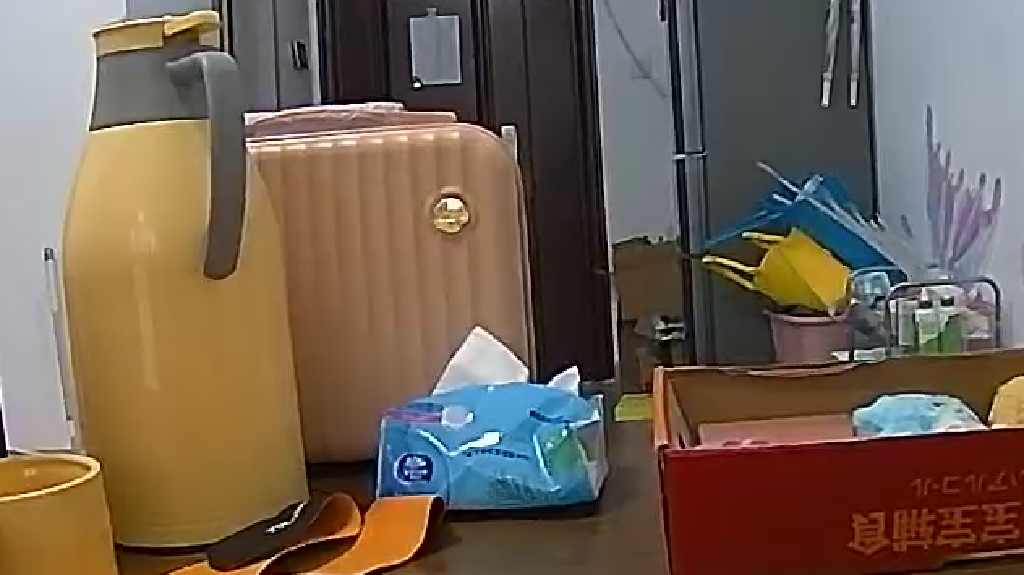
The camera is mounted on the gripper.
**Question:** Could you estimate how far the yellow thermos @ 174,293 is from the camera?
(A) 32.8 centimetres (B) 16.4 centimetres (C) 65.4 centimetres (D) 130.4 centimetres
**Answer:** (C)

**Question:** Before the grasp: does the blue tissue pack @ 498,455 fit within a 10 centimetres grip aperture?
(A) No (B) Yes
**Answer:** (B)

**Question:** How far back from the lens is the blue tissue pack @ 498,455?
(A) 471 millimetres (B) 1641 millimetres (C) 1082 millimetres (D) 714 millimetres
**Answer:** (D)

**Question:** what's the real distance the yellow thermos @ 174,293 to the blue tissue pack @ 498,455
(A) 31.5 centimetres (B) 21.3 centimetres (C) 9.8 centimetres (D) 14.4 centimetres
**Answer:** (B)

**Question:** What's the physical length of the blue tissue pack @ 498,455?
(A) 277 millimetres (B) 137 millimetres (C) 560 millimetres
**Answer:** (B)

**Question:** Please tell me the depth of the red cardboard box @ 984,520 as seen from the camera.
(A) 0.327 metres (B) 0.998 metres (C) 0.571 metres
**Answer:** (C)

